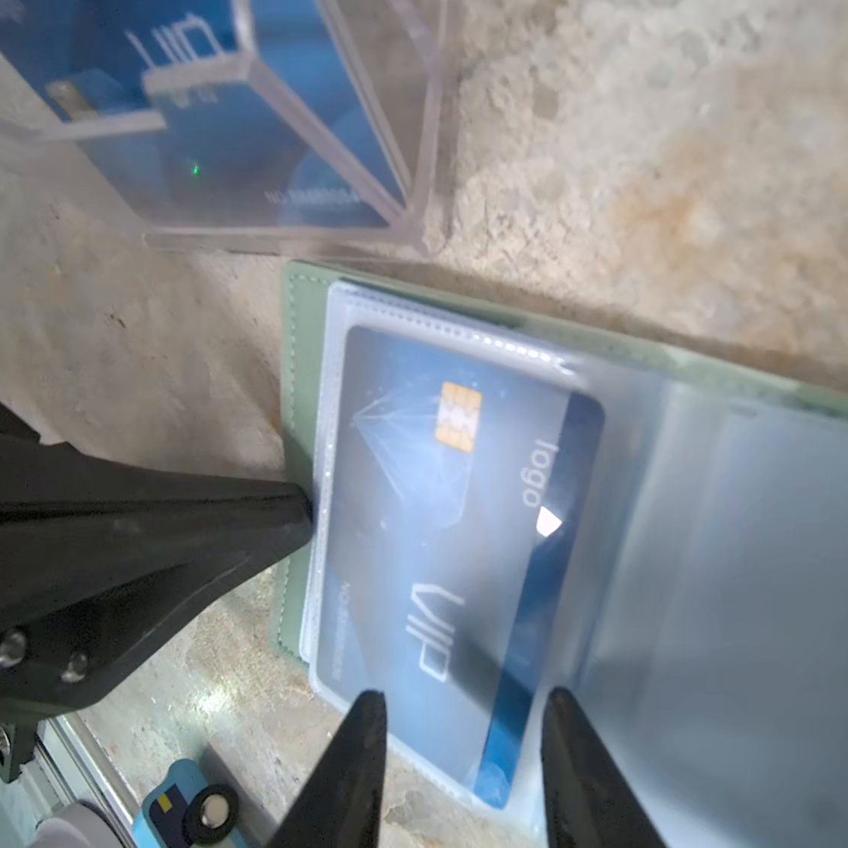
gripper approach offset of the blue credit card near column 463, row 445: 22 millimetres
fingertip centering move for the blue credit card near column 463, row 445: Right by 3 millimetres; up by 42 millimetres
